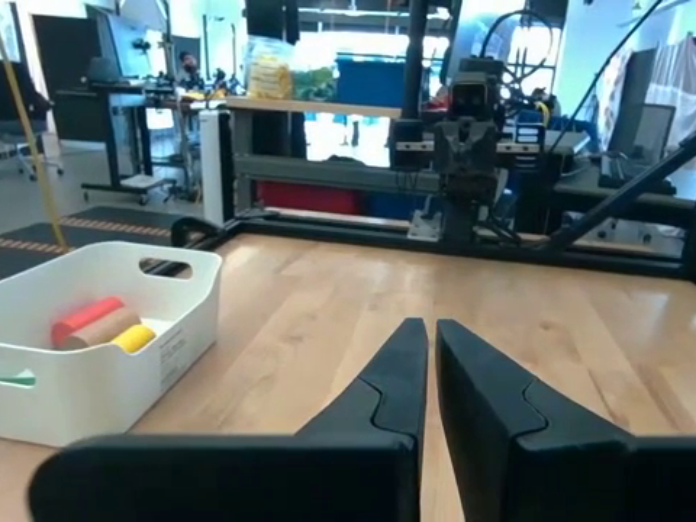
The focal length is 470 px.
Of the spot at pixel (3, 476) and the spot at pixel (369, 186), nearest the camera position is the spot at pixel (3, 476).
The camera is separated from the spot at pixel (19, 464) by 31.5 centimetres.
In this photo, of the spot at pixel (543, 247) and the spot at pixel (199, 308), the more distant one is the spot at pixel (543, 247).
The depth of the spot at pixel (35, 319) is 41.6 centimetres.
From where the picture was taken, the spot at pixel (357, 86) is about 224.6 centimetres away.
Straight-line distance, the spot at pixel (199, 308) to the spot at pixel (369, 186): 188.2 centimetres.
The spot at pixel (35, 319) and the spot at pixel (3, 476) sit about 14.7 centimetres from each other.
